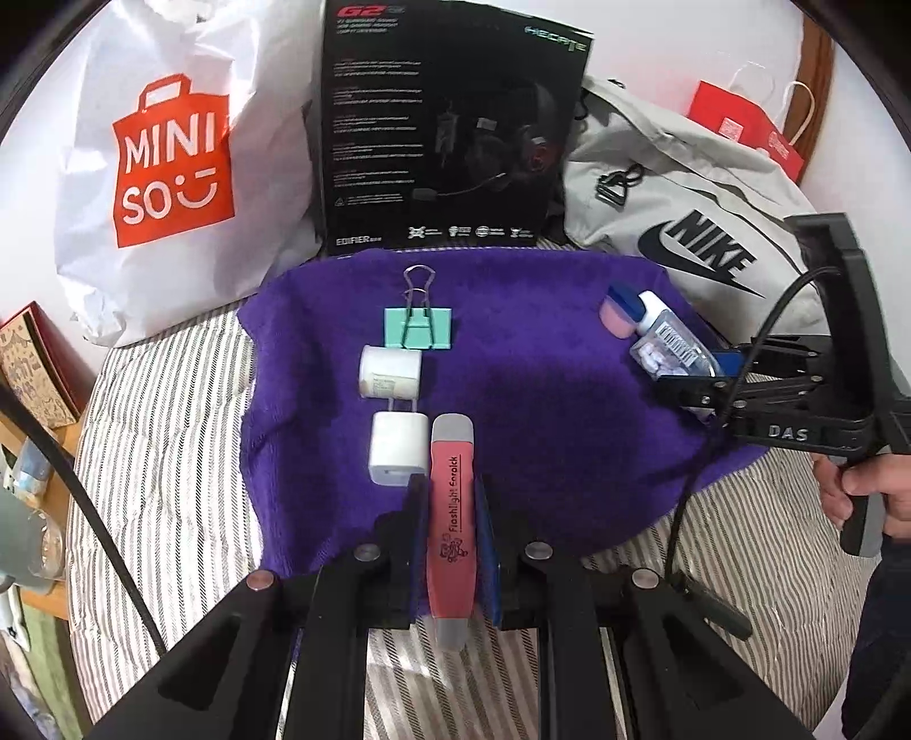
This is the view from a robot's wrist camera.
Suppose we store range-from-camera for the pink earpick flashlight and the teal binder clip. Which gets the minimum of the two ranges, the pink earpick flashlight or the teal binder clip?
=> the pink earpick flashlight
With a dark bar growing down from the image's top, would the teal binder clip stay uncovered longer than the white charger cube at pixel (397, 448)?
=> no
